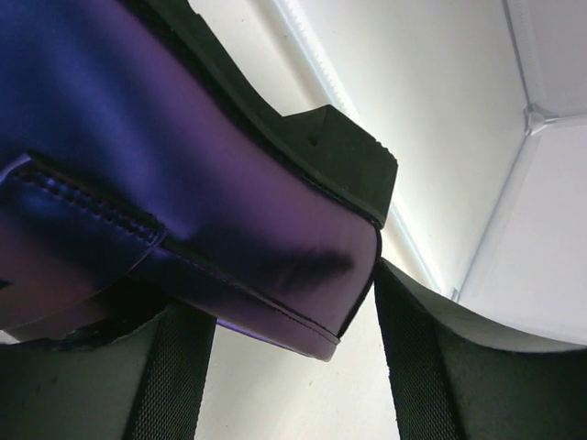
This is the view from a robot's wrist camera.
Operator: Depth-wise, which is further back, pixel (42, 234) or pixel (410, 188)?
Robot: pixel (410, 188)
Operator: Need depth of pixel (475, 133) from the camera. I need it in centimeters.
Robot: approx. 35.9 cm
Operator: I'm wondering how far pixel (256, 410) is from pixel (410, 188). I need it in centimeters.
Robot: approx. 19.3 cm
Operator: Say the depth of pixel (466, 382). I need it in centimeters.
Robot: approx. 6.5 cm
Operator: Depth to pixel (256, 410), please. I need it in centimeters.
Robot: approx. 20.7 cm
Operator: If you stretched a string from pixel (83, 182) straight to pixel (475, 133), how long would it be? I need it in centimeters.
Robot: approx. 37.2 cm
